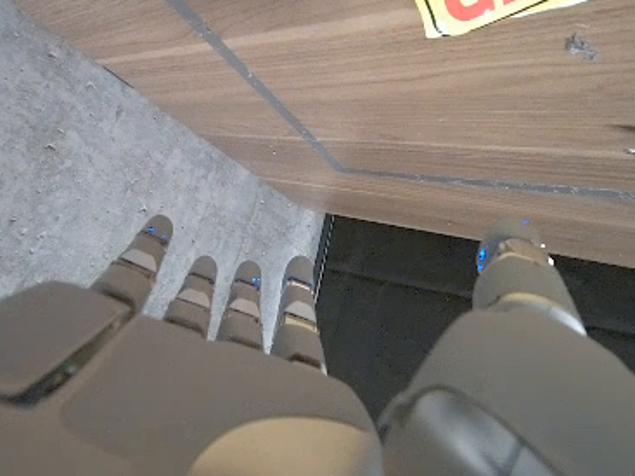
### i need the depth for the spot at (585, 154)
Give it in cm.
Maybe 34.9 centimeters.

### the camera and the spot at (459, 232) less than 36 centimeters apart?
nope

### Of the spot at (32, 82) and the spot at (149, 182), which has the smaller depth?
That would be the spot at (32, 82).

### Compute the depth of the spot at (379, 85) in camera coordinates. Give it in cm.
Close to 33.4 centimeters.

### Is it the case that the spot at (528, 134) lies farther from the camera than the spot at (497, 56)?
yep

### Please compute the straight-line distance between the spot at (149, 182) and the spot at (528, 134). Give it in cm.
Estimated: 46.1 centimeters.

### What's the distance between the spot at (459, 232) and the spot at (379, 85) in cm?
It comes to 40.5 centimeters.

